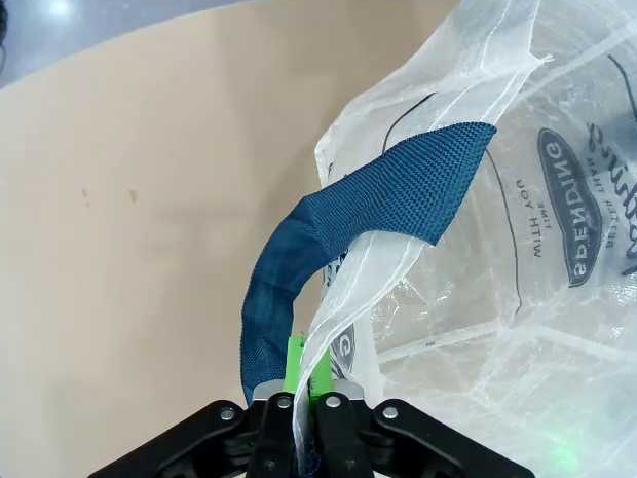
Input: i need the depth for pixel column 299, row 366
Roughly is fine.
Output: 11 centimeters, roughly.
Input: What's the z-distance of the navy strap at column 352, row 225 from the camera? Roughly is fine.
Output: It's roughly 12 centimeters from the lens.
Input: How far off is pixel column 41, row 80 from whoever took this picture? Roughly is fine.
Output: Around 34 centimeters.
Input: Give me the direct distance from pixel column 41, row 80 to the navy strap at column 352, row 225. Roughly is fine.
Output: That's roughly 46 centimeters.
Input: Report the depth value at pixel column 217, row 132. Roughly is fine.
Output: It's roughly 37 centimeters from the lens.
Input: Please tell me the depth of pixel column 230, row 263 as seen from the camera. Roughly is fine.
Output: 37 centimeters, roughly.
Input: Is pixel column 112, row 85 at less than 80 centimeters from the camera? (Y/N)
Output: Y
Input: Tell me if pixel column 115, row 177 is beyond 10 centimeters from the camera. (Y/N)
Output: Y
